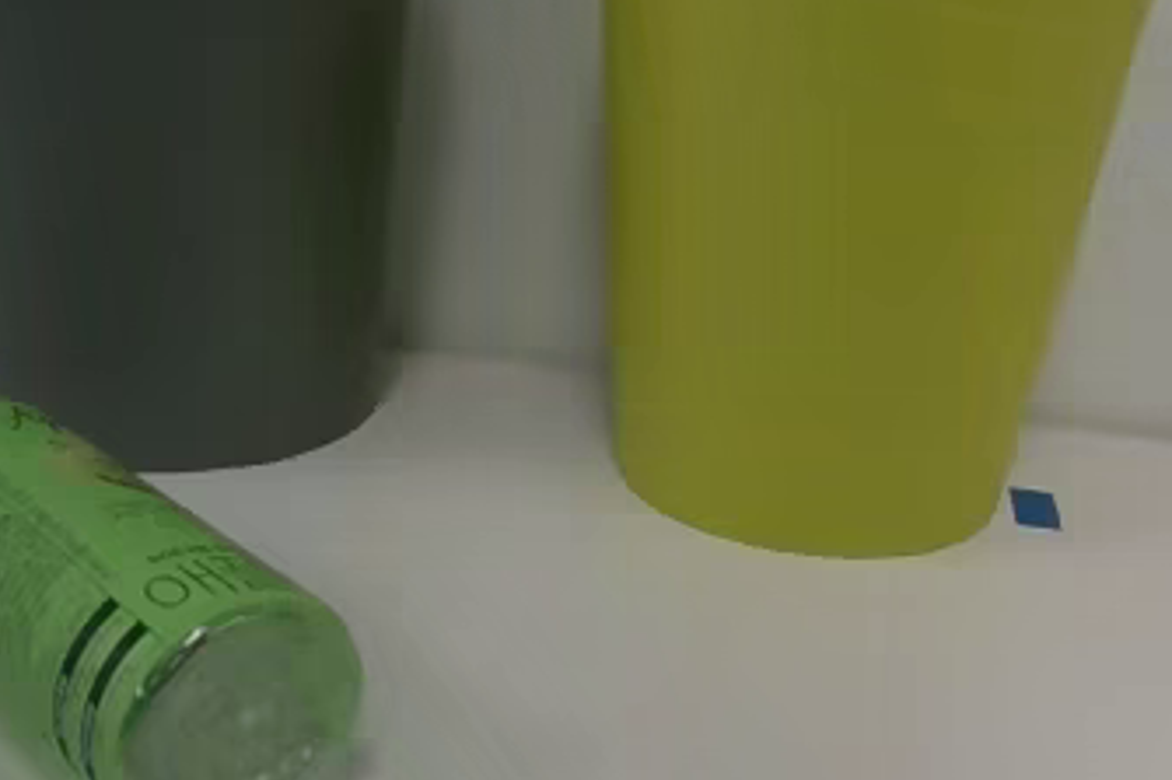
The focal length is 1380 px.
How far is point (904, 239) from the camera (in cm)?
44.3
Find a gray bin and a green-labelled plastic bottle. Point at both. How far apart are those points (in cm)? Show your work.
Gray bin: pixel (180, 68), depth: about 43.3 cm
Green-labelled plastic bottle: pixel (166, 676), depth: about 28.9 cm
Offset in the image plane: about 19.3 cm
Depth offset = 43.3 - 28.9 = 14.4 cm
Total distance = sqrt(offset in the image plane^2 + depth offset^2) = sqrt(19.3^2 + 14.4^2) = 24.1 cm
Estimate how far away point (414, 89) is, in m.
0.598
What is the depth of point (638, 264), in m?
0.483
